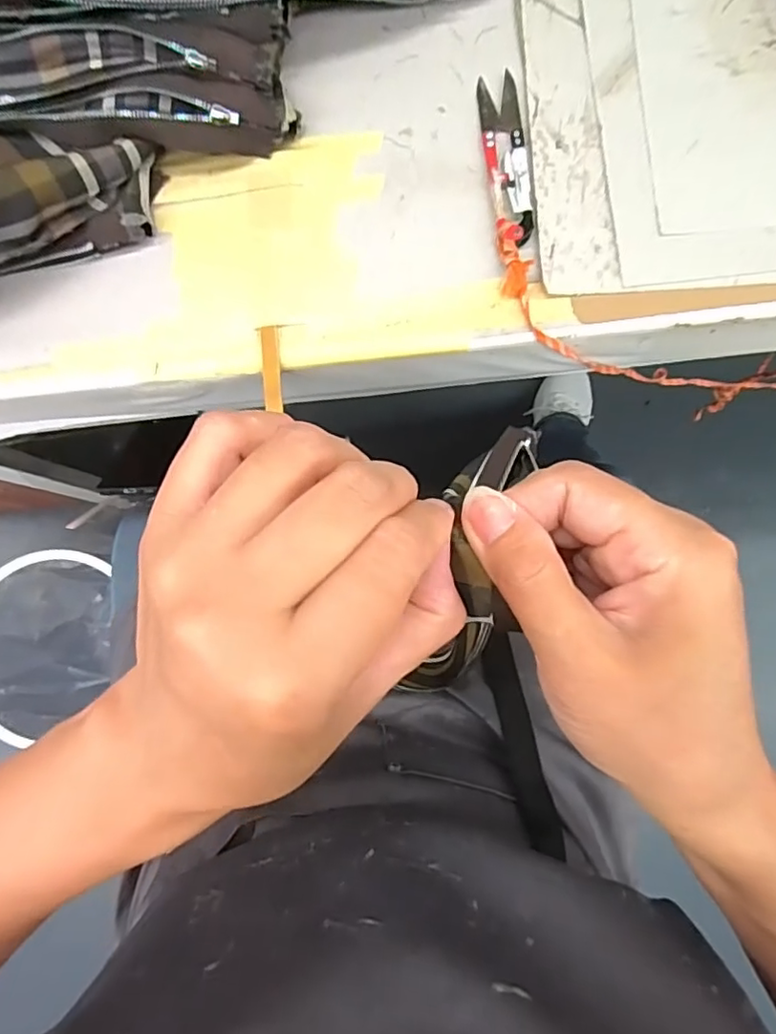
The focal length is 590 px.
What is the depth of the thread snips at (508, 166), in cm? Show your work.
Edge pixels: (504, 72), (532, 234)
Actual size ≈ 9.2 cm
Size in pixels = sqrt((532 - 504)^2 + (234 - 72)^2) = 164 px
Depth = focal length * actual size / size in pixels = 590 * 9.2 / 164 = 33.1 cm
